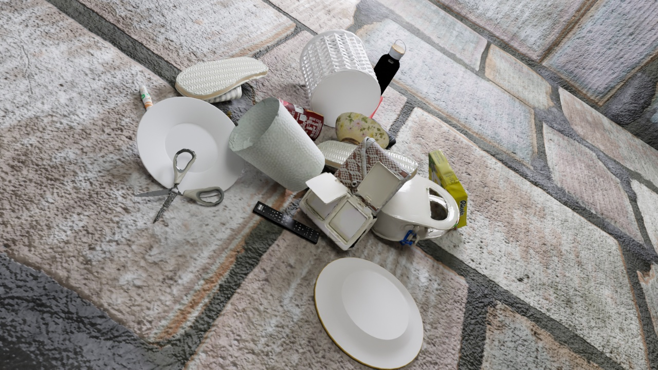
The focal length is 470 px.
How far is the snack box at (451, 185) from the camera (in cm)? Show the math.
Edges: (428, 153), (466, 224)
Physical size across the line of sight: about 20.3 cm
Size in pixels = sqrt((466 - 428)^2 + (224 - 153)^2) = 81 px
Depth = focal length * physical size / size in pixels = 470 * 20.3 / 81 = 117.8 cm
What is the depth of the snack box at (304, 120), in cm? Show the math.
Edges: (279, 99), (314, 140)
Physical size across the line of sight: about 13.0 cm
Size in pixels = sqrt((314 - 279)^2 + (140 - 99)^2) = 54 px
Depth = focal length * physical size / size in pixels = 470 * 13.0 / 54 = 113.1 cm
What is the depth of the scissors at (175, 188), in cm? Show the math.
Edges: (135, 195), (194, 151)
Physical size across the line of sight: about 13.2 cm
Size in pixels = sqrt((194 - 135)^2 + (195 - 151)^2) = 74 px
Depth = focal length * physical size / size in pixels = 470 * 13.2 / 74 = 83.8 cm
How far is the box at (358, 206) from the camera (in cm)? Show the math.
Edges: (380, 162), (324, 233)
Physical size across the line of sight: about 17.3 cm
Size in pixels = sqrt((380 - 324)^2 + (233 - 162)^2) = 90 px
Depth = focal length * physical size / size in pixels = 470 * 17.3 / 90 = 90.3 cm
